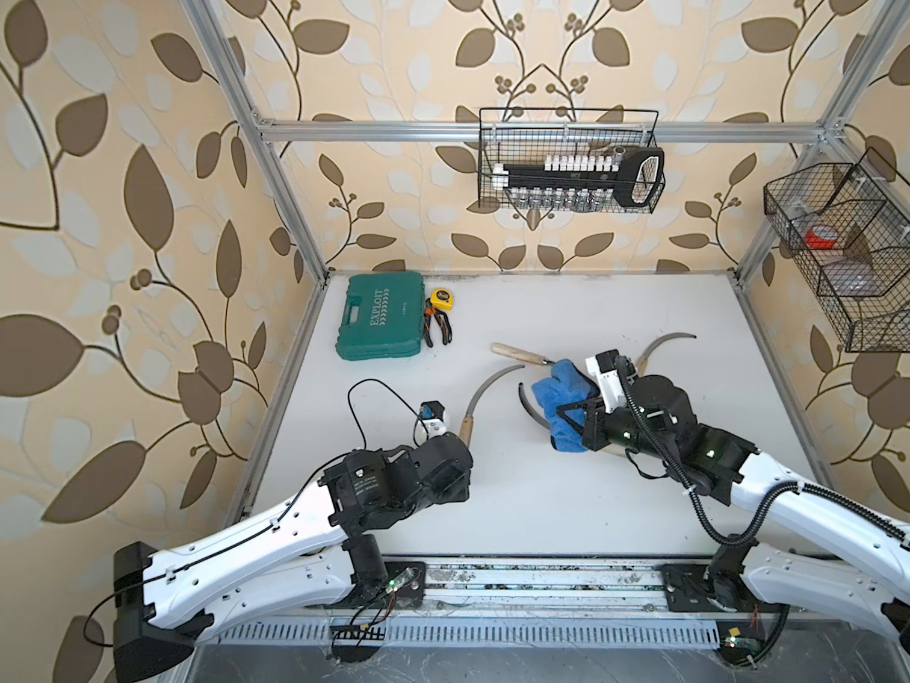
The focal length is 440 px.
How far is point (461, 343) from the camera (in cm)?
108.7
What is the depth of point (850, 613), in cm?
51.2
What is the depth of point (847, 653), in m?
0.697
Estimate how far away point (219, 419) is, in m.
0.852
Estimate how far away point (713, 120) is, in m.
0.927
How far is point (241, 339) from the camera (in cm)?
92.6
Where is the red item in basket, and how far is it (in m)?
(812, 241), 0.829 m
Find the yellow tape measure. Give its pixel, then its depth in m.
(442, 298), 1.147 m
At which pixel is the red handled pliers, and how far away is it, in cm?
(430, 311), 113.4 cm
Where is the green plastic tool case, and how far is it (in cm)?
(383, 314), 107.5 cm
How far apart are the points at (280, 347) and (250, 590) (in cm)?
65.0
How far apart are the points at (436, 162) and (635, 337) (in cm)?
63.0
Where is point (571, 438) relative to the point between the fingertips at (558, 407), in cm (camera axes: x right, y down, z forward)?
1.7, 4.5, -2.7
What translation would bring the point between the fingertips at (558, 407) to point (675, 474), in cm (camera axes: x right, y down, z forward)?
12.1, 4.3, -20.0
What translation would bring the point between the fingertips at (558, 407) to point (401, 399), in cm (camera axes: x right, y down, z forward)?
-24.4, -3.1, -9.9
